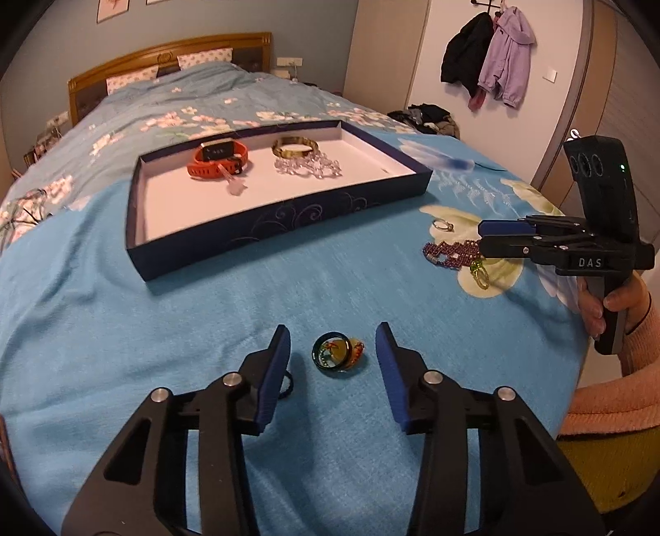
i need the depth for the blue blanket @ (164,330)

125 millimetres.

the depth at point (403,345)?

144 millimetres.

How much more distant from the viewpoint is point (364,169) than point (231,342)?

165 millimetres.

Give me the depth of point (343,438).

103 millimetres.

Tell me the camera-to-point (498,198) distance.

317 millimetres.

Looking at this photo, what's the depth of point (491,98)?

1126 millimetres.

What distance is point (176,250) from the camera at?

146 millimetres.

